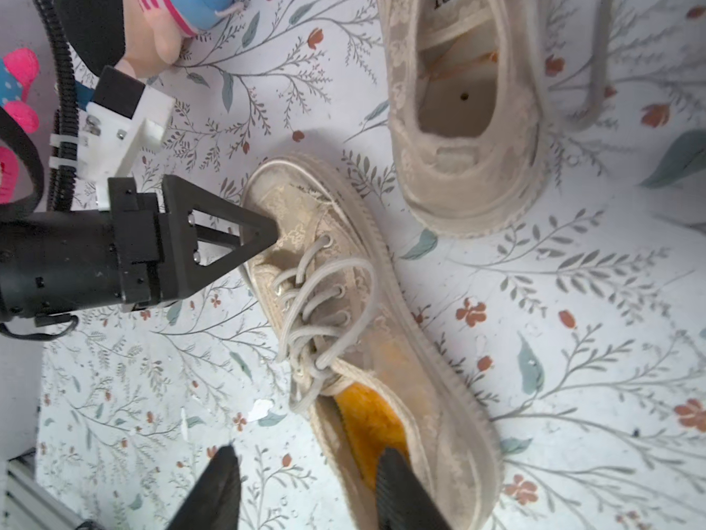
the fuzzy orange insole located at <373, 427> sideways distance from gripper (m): right: 0.040
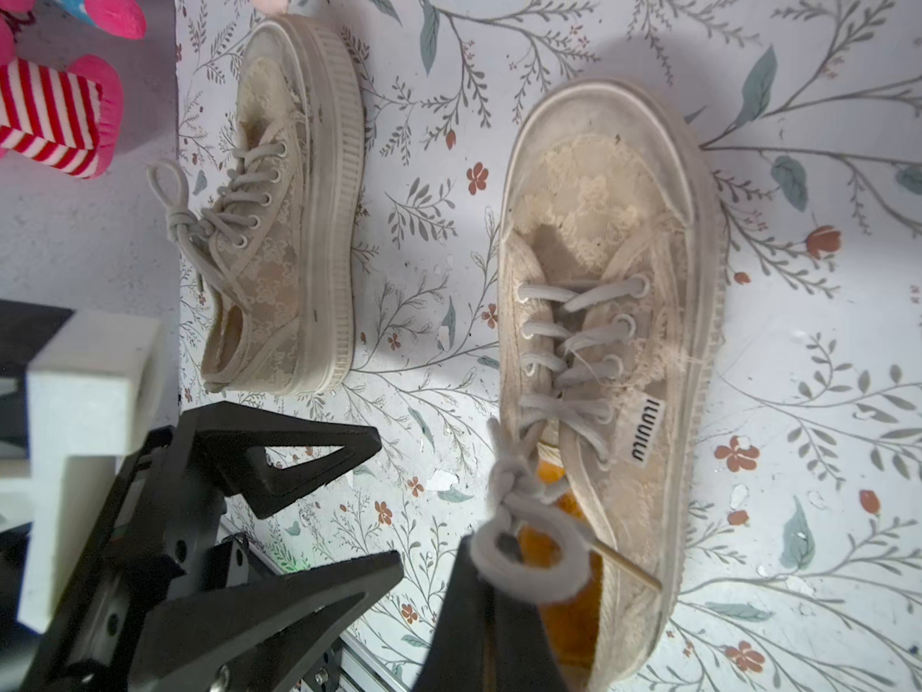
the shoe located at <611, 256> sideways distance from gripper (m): right: 0.048
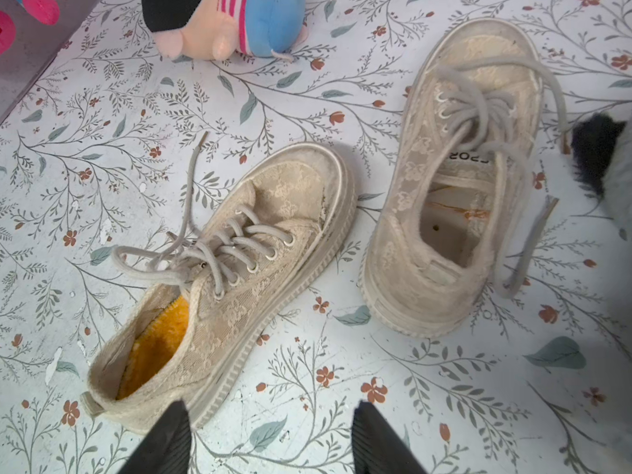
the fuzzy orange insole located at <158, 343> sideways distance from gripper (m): left: 0.082
